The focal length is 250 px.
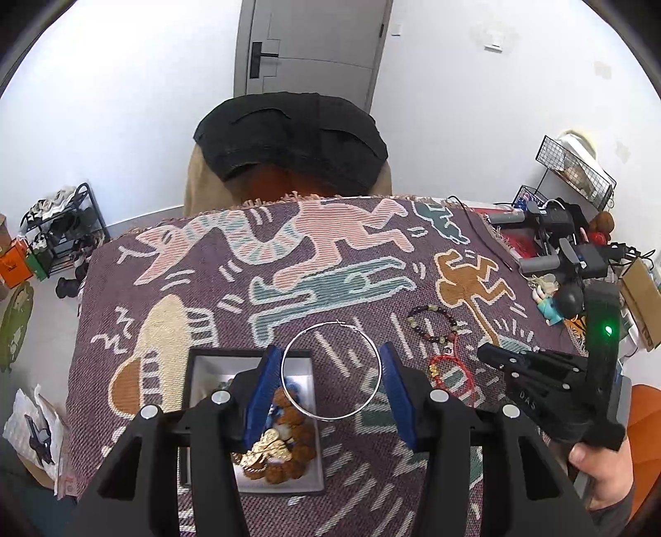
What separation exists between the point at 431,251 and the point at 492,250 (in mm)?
169

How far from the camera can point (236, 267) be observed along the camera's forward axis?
0.328 metres

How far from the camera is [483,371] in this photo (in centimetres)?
27.0

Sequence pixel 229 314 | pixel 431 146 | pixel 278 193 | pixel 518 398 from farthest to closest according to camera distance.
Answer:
pixel 431 146 > pixel 278 193 > pixel 229 314 > pixel 518 398

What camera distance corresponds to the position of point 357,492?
0.561 feet

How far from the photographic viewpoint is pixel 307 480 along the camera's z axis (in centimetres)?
16.9

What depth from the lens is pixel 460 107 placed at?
2.750ft

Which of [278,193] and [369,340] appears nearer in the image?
[369,340]

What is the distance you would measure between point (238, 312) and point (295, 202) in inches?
8.36

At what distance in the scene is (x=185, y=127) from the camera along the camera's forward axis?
110.9 cm

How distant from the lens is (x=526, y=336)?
0.316 meters

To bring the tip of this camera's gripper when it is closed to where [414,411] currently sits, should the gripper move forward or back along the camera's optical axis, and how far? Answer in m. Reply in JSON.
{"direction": "back", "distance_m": 0.057}

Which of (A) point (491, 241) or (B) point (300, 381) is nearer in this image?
(B) point (300, 381)

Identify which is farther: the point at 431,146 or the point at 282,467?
the point at 431,146

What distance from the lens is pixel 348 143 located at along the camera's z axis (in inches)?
21.82

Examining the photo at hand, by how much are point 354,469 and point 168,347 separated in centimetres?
23.1

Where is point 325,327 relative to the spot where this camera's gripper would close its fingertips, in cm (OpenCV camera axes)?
(-0.6, 1.7, 15.7)

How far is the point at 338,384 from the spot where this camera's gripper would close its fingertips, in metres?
0.133

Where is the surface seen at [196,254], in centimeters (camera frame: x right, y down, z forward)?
(-19.5, -4.1, 33.0)

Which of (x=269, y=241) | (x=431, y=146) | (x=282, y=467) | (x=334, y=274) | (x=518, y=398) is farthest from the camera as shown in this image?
(x=431, y=146)

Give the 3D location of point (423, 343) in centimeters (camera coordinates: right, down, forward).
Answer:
(11.3, 7.4, 28.9)

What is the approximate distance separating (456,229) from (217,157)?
0.517 metres

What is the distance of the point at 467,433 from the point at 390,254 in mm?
347

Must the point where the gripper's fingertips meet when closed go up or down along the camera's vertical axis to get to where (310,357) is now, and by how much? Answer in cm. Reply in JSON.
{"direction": "down", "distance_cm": 2.6}

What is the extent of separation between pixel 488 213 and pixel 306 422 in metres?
0.603

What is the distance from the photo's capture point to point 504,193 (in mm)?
797

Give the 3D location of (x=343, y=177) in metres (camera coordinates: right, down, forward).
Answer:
(0.032, -0.253, 0.576)
